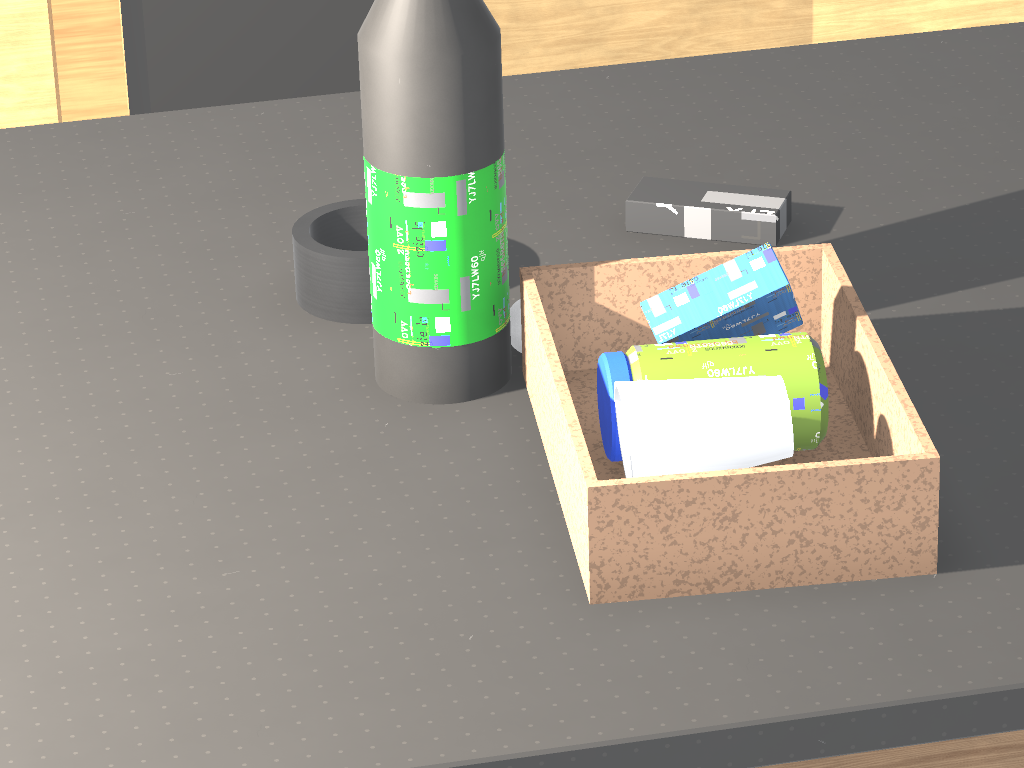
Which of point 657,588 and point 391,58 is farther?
point 391,58

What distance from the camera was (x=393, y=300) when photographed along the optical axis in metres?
2.191

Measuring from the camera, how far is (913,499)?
77.82 inches

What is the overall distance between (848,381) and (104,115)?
2.079 metres

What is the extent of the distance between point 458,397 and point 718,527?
29.4 cm

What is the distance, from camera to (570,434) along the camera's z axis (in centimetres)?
200.8

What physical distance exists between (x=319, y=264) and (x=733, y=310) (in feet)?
1.088

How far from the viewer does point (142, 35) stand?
147.84 inches

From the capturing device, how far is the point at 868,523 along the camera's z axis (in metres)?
1.980

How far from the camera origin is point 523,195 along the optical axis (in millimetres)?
2507

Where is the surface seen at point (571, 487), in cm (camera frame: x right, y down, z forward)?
(3.4, 6.0, 202.5)

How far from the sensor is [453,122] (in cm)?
213.0

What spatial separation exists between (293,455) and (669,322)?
0.247 m

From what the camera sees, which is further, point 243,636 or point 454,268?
point 454,268

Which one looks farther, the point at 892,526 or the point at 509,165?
the point at 509,165

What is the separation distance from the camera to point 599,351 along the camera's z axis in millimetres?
2240

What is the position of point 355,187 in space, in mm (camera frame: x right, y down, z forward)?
(-113, -142, 2530)

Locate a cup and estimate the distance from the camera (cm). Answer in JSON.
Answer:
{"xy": [702, 424], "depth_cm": 202.3}
